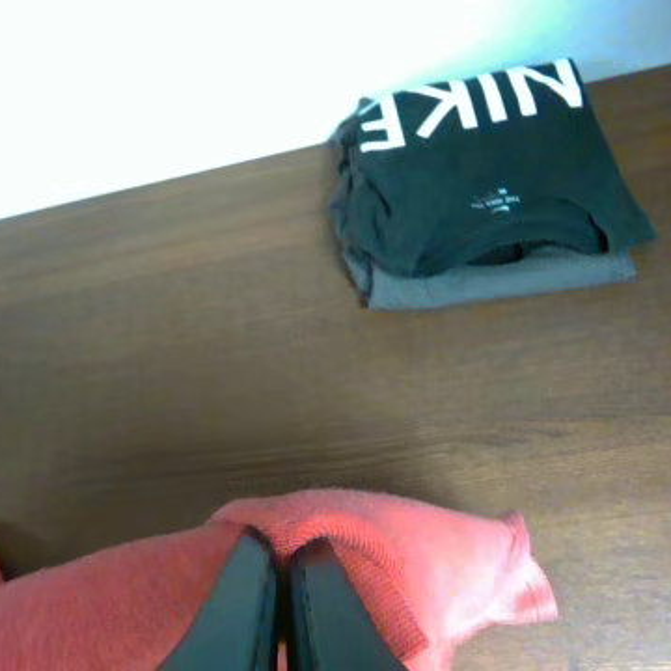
**Is the cloth @ <481, 179> too wide for a 70 centimeters grip?**
No

**Could you work out how the cloth @ <481, 179> must move to reach the grey garment @ <556, 269>, in terms of the camera's left/right, up/down and forward/back? Measure in centimetres. Count left and down and forward as positive.**
-6.7, 9.0, -1.6

